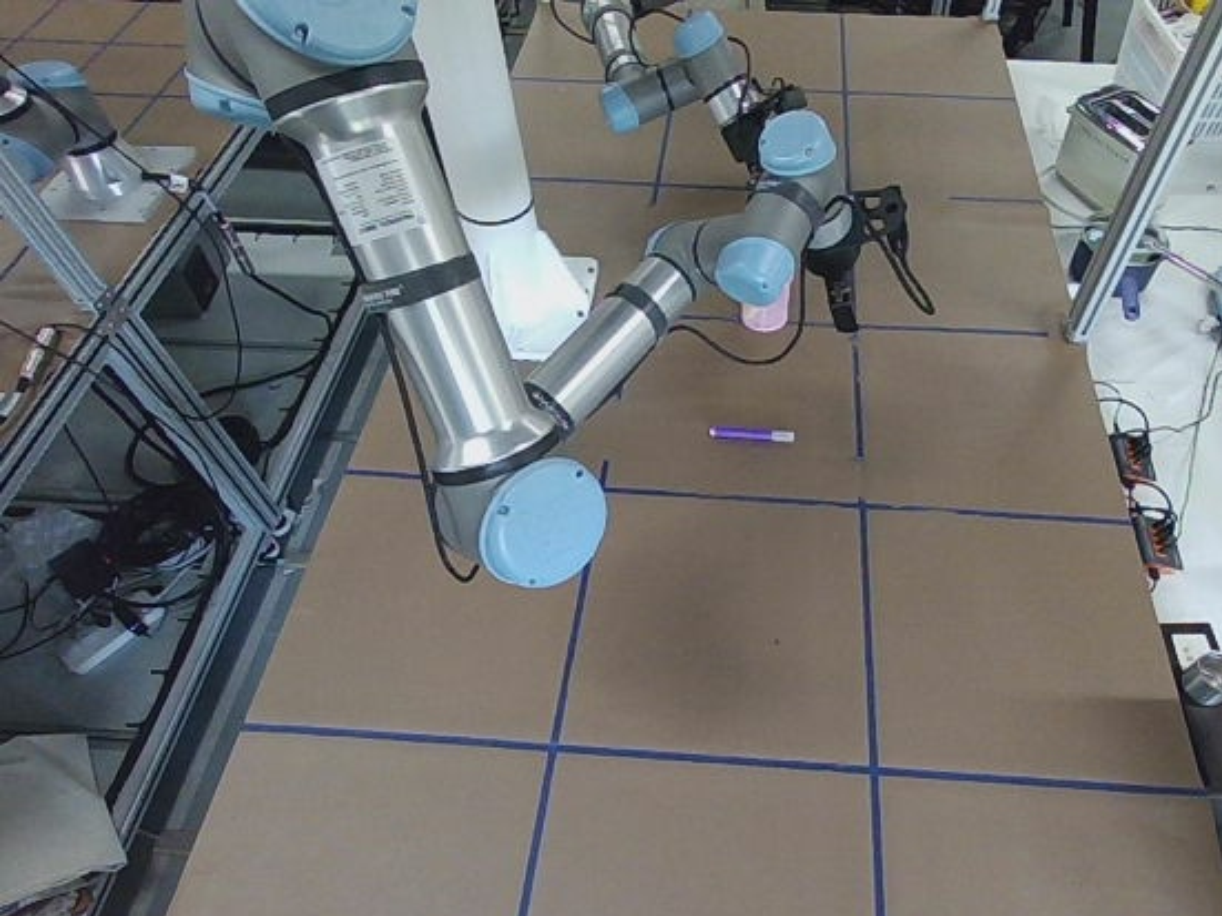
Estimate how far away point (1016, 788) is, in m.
0.995
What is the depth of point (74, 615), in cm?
193.5
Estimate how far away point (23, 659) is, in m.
1.883
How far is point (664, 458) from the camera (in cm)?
129.1
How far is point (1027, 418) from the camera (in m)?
1.344
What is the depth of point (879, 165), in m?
1.764
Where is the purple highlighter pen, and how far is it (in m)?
(732, 433), 1.314 m
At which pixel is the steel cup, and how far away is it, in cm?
(1209, 679), 108.4 cm
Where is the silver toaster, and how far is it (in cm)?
(1103, 134), 173.9 cm
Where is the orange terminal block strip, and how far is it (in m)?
(1156, 533), 1.289 m
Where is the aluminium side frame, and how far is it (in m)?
(174, 444), 1.819 m
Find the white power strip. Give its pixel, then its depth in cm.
(78, 655), 186.8 cm
